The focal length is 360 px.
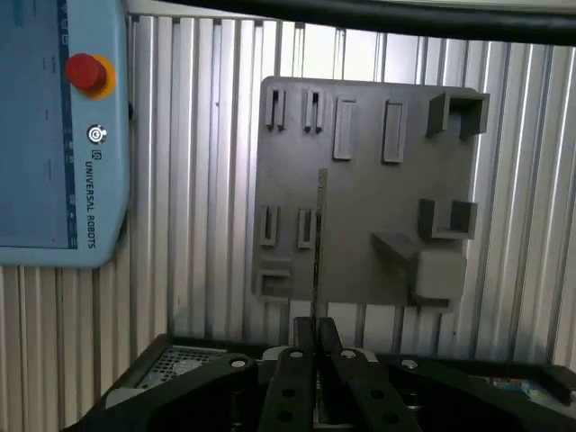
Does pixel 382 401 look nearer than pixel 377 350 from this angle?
Yes

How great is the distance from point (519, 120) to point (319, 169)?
20.3 centimetres

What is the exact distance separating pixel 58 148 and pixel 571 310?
20.69 inches

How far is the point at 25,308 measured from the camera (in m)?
0.37

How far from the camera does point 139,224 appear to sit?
36.0cm

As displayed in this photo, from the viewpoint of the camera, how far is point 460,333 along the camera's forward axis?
365 millimetres

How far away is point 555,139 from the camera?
0.34m

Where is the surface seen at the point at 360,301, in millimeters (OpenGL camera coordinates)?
(74, -83, -361)

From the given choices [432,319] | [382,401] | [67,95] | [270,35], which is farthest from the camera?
[432,319]

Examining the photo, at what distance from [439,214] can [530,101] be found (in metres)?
0.14

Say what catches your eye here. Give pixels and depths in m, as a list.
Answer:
- red stop button (86,71): 0.288 m
- blue teach pendant (54,135): 0.318 m

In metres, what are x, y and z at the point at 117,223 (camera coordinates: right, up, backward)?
(-0.156, -0.003, -0.324)

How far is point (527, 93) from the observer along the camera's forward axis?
34.1 centimetres

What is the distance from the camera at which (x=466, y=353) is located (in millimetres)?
368

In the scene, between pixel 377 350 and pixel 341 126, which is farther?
pixel 377 350

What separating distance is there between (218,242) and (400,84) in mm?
235

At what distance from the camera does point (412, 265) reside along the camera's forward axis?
0.22m

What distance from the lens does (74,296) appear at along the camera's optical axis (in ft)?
1.21
